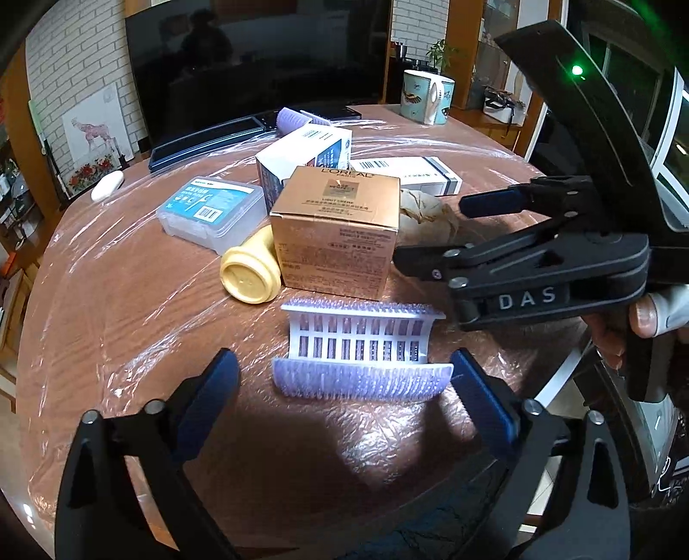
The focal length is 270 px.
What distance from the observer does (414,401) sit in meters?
0.117

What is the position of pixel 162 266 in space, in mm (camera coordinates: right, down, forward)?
(-133, -11, 163)

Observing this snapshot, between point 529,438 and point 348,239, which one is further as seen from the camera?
point 348,239

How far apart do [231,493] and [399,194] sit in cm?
16.3

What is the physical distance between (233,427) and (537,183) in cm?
24.0

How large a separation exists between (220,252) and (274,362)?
0.108 m

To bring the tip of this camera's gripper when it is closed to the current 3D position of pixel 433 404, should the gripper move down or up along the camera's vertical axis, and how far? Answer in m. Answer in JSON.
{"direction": "down", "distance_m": 0.026}

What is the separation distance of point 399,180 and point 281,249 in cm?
7.0

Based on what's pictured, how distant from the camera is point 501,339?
0.137 m

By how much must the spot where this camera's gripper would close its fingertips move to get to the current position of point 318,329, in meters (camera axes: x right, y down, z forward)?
(-0.011, -0.012, -0.008)

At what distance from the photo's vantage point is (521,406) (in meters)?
0.064

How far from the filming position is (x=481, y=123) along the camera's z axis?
1.453 m

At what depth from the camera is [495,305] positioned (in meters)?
0.085

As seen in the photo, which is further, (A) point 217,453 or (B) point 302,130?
(B) point 302,130

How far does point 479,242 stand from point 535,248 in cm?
11.7

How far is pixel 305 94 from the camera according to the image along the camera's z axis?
105.4 cm

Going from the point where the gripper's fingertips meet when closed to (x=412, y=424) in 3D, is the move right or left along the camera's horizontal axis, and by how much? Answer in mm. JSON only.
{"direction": "right", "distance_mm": 34}

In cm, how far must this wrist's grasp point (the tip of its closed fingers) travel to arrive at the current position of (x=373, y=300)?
3.6

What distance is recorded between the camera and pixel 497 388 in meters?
0.076

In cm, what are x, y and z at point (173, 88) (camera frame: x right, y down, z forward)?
(-71.0, -81.2, 71.8)

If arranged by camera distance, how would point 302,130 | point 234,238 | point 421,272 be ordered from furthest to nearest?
point 302,130
point 234,238
point 421,272

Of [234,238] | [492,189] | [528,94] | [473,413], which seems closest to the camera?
[473,413]

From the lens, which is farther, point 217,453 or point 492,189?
point 492,189

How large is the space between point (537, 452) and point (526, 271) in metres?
0.059

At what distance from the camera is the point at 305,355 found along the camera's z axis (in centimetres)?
12.6

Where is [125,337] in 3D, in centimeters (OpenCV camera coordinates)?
(-14.1, 3.6, 12.6)

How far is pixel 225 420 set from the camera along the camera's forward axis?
0.107 m
